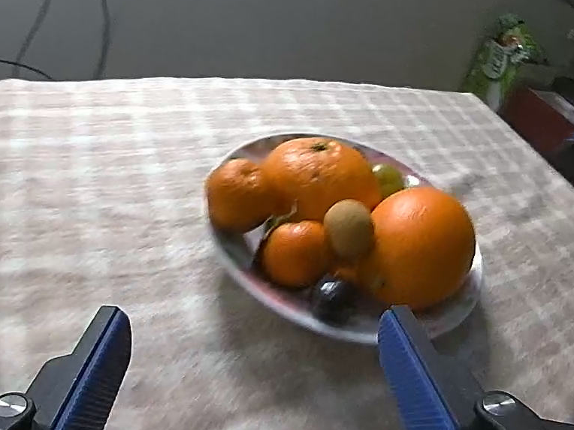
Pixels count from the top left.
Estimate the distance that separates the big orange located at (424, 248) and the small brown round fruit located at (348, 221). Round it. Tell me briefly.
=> Just about 4 centimeters.
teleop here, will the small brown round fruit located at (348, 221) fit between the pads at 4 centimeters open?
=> yes
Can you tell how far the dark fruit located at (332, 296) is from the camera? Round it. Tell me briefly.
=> It's about 21 centimeters away.
